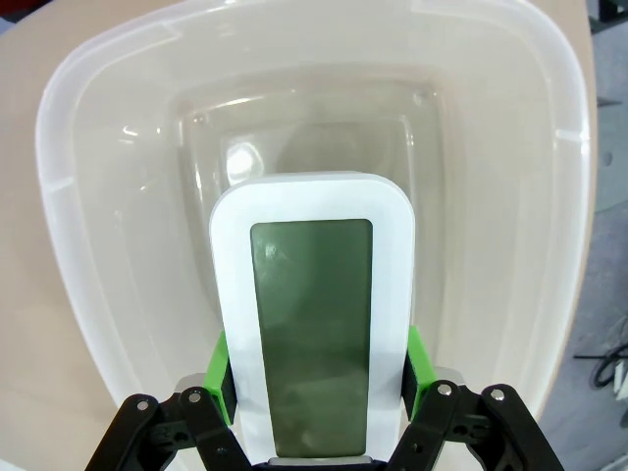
Q1. Would you say the spot at (259,242) or the spot at (519,112) is farther from the camera? Answer in JSON.
A1. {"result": "spot at (519,112)"}

Q2. I'm wondering how far the spot at (391,247) is from the spot at (270,393). Answer in inches. Answer in JSON.
A2. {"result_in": 2.6}

Q3. Who is nearer to the camera, the spot at (362,244) or the spot at (525,175)? Answer in JSON.
A3. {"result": "spot at (362,244)"}

Q4. Check whether the distance from the camera to the spot at (216,399) is below 8.4 inches. Answer in JSON.
A4. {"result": true}

Q5. Say the depth of the spot at (391,247). Answer in inches. Answer in JSON.
A5. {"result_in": 4.2}

